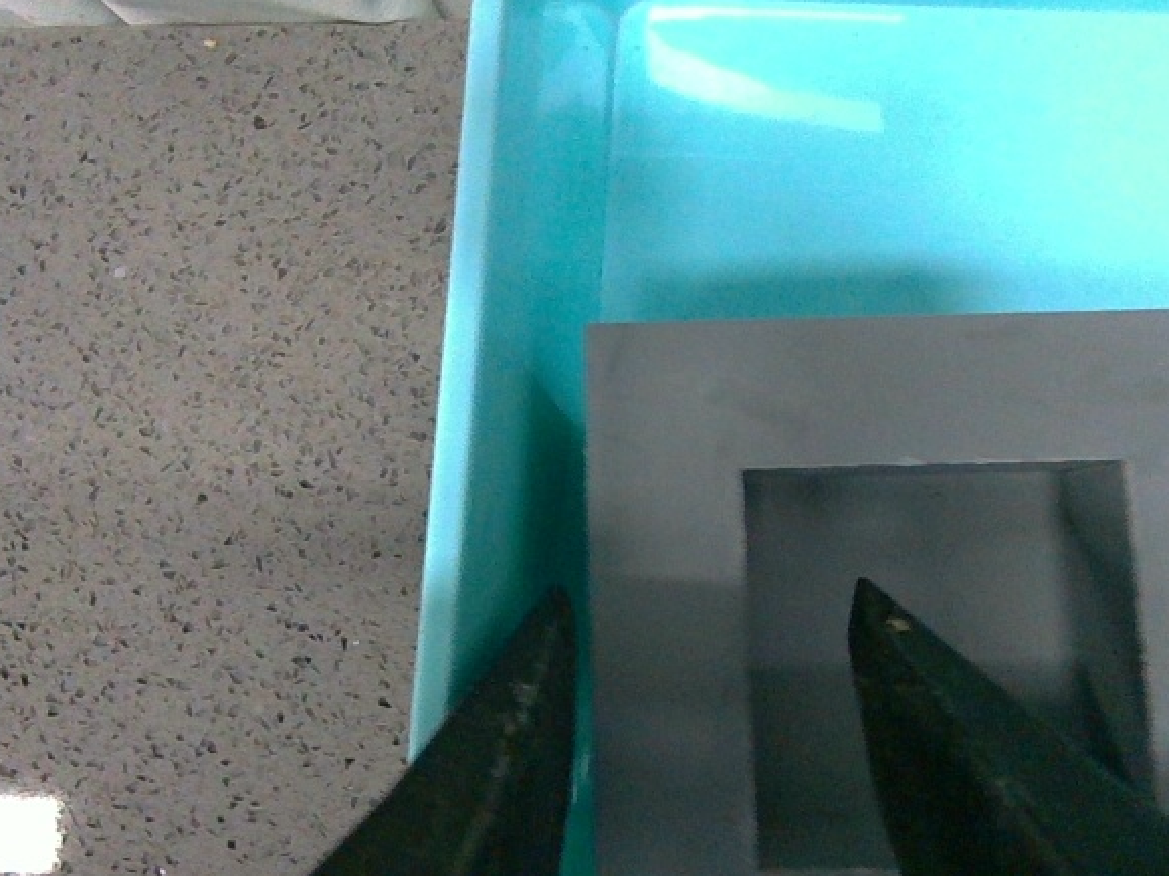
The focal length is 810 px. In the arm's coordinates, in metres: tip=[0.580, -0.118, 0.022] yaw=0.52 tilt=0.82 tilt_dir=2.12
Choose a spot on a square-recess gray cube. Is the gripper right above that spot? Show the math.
Square-recess gray cube: at (1044, 477)
Spot straight below the gripper: (699, 609)
Error right in the image: about 0.048 m
Error up in the image: about 0.019 m
Image right, in the arm's axes = (cos(yaw), sin(yaw)) = (cos(0.52), sin(0.52)) = (0.868, 0.497)
Image up, in the arm's axes = (-sin(yaw), cos(yaw)) = (-0.497, 0.868)
Move = error right * image right + error up * image up = 0.048 * (0.868, 0.497) + 0.019 * (-0.497, 0.868) = (0.032, 0.040) m
Target = tip + move = (0.580, -0.118) + (0.032, 0.040) = (0.612, -0.078) m
Distance to move = sqrt(0.032^2 + 0.040^2) = 0.051 m
Lined up (within 0.02 m)? 0.051 >= 0.02, so no
